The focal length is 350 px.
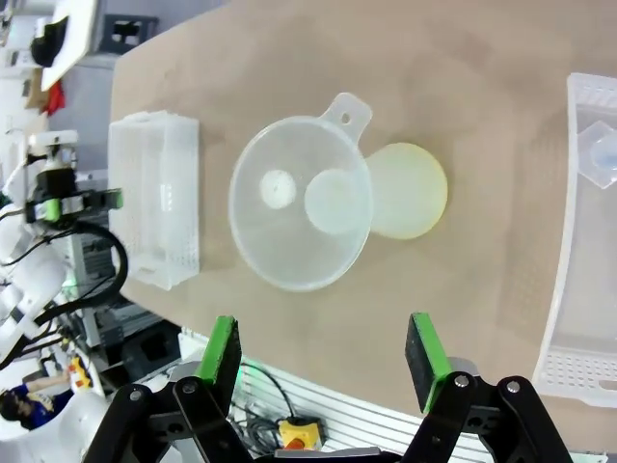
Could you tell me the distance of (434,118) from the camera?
349mm

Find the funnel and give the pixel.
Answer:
[299, 218]

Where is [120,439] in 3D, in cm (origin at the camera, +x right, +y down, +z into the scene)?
(-5.4, 5.7, 7.7)

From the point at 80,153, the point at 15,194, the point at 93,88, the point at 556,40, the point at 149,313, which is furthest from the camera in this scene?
the point at 80,153

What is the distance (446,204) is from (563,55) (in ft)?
0.70

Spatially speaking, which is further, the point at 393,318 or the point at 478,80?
the point at 393,318

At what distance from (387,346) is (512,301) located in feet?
0.55

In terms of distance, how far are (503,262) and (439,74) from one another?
8.42 inches

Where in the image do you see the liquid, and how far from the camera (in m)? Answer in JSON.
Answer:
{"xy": [415, 192], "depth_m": 0.363}

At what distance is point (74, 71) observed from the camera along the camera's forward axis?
2752mm

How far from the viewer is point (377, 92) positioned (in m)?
0.38

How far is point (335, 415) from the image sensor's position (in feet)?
2.20

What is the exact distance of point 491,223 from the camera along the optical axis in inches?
13.15

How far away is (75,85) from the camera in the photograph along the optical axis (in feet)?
9.00

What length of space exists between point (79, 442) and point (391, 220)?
71.0 cm

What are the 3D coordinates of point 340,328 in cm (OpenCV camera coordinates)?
(4.1, 12.2, 45.8)

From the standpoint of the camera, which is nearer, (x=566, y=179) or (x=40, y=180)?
(x=566, y=179)

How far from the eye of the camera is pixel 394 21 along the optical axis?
1.139 feet

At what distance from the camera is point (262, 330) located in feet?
1.77
